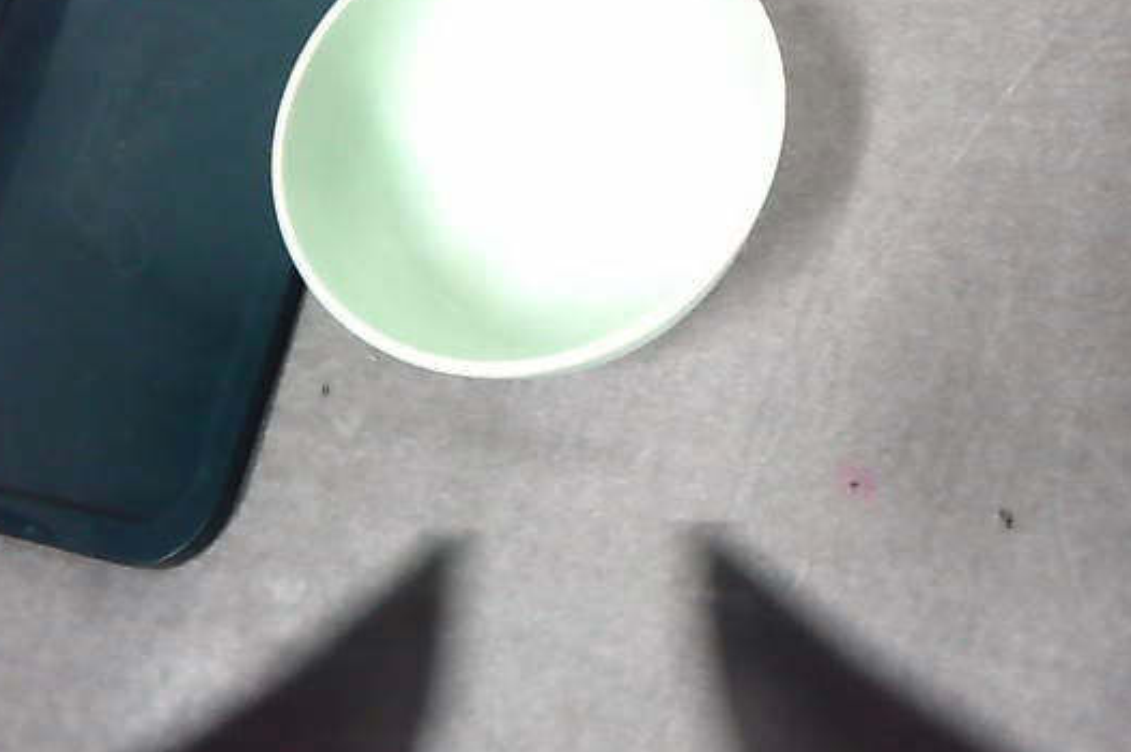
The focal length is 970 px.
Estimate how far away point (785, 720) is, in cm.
8.1
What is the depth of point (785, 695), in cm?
8.4
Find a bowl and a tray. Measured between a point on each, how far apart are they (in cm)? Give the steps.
Bowl: pixel (534, 136), depth ≈ 31.5 cm
Tray: pixel (104, 179), depth ≈ 33.7 cm
Difference in the image plane ≈ 14.9 cm
Depth difference = 33.7 − 31.5 = 2.2 cm
Straight-line distance = √(difference in the image plane² + depth difference²) = √(14.9² + 2.2²) = 15.1 cm
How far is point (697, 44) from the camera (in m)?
0.274
